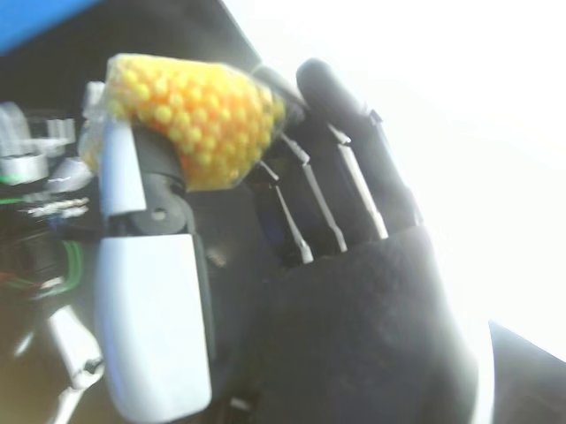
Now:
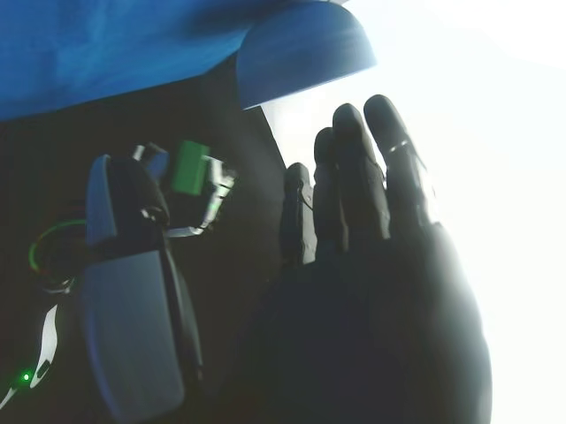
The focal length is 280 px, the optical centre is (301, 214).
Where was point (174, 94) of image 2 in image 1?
[101, 19]
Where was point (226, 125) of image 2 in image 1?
[179, 40]
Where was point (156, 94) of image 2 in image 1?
[78, 24]
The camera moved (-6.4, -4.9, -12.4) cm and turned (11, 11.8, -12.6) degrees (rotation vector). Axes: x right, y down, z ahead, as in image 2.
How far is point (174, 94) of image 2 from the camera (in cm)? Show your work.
In image 1: (101, 19)
Lens distortion: too large to triangulate
Depth ≈ 47.0 cm
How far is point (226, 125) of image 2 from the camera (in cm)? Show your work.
In image 1: (179, 40)
Lens distortion: too large to triangulate
Depth ≈ 51.3 cm
